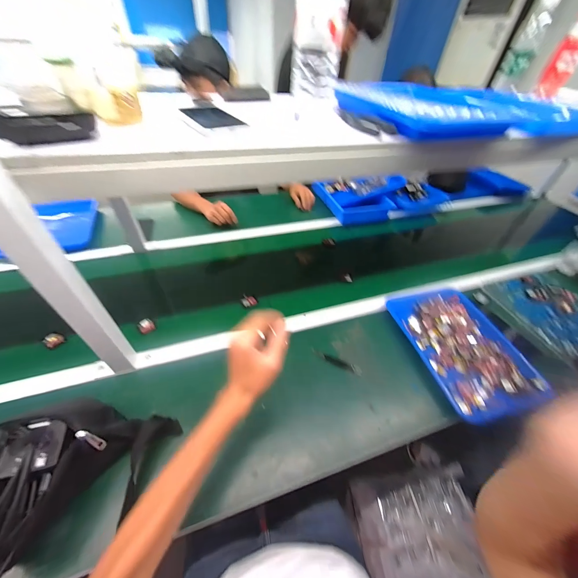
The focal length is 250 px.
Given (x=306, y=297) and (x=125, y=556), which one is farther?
(x=306, y=297)

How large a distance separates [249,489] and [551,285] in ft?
3.29

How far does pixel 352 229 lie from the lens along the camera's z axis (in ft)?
3.91

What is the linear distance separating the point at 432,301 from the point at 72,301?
31.39 inches

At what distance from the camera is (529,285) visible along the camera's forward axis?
793 millimetres

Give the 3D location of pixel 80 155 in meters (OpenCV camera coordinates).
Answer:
(-0.258, -0.165, 0.312)

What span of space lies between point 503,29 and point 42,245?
2492 mm

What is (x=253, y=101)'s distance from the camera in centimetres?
55.9

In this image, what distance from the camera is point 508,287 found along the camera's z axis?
774 millimetres

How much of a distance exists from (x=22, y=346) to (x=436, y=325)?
1.44m

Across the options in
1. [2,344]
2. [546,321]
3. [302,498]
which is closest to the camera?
[302,498]

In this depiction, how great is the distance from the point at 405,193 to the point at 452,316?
2.285 ft

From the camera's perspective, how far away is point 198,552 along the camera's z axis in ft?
1.76

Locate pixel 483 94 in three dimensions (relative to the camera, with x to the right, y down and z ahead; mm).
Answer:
(572, -573, 744)

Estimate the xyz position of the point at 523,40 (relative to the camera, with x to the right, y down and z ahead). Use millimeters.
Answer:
(658, -698, 709)

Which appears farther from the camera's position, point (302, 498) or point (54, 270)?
point (302, 498)

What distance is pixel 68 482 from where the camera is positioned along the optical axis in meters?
0.37

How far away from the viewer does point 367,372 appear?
0.56 metres

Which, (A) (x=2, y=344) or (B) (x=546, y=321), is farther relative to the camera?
(A) (x=2, y=344)

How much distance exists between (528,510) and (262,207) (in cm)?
134.8

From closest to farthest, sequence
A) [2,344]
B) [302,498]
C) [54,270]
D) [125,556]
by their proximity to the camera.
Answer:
1. [125,556]
2. [54,270]
3. [302,498]
4. [2,344]

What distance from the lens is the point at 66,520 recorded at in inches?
14.92

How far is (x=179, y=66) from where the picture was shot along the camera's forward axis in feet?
2.66
